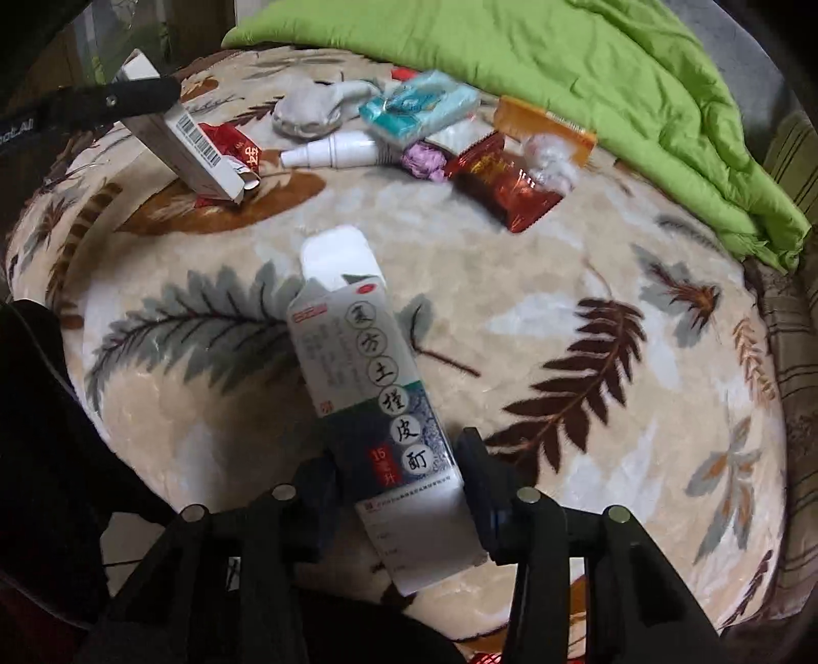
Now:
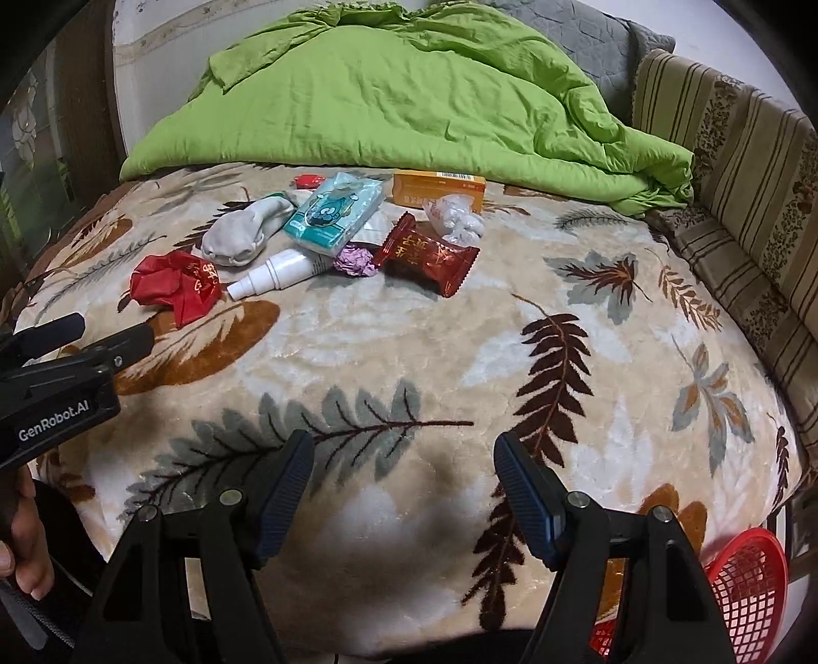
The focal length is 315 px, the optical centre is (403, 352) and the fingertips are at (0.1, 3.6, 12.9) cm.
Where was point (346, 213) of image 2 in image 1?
[428, 109]
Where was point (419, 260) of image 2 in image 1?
[494, 181]
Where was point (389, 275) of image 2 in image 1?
[458, 189]
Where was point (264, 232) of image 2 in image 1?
[342, 112]
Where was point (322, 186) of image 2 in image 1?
[414, 78]
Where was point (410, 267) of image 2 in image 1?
[482, 188]
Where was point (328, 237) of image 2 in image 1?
[401, 125]
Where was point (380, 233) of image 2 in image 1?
[460, 143]
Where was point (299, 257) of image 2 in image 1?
[367, 142]
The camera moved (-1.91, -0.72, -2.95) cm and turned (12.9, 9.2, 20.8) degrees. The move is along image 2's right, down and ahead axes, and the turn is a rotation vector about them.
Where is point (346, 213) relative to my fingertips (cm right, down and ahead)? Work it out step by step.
In image 1: (428, 109)
Lens distortion: too large to triangulate
Depth by eye: about 21.8 cm
Right of the camera: about -4.3 cm
Down from the camera: about -10.5 cm
From the fingertips = (right, down, depth) - fingertips = (-4.3, -10.5, 21.8) - (0.1, 3.6, 12.9) = (-4.4, -14.1, 8.9) cm
If I closed now, would that point be between the fingertips? no
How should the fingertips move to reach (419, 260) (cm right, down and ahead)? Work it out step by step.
In image 1: (494, 181)
Lens distortion: too large to triangulate
Depth by eye: about 23.4 cm
Right of the camera: about 1.2 cm
Down from the camera: about -7.1 cm
From the fingertips = (right, down, depth) - fingertips = (1.2, -7.1, 23.4) - (0.1, 3.6, 12.9) = (1.1, -10.7, 10.5) cm
If I closed now, would that point be between the fingertips? no
